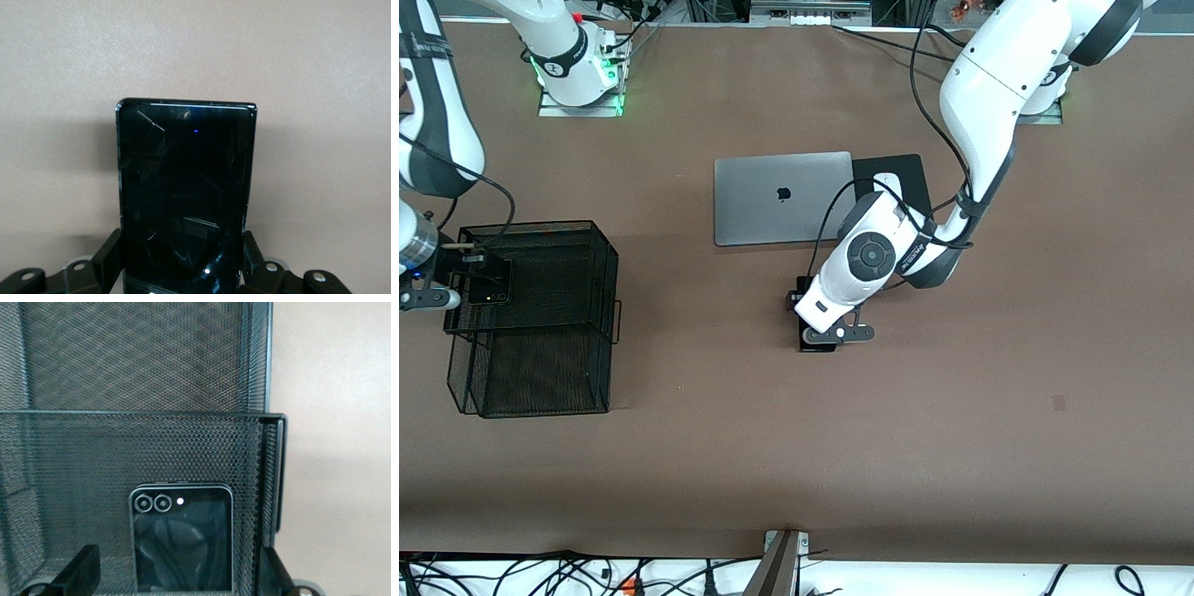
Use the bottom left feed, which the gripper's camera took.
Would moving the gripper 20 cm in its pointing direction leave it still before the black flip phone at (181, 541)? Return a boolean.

false

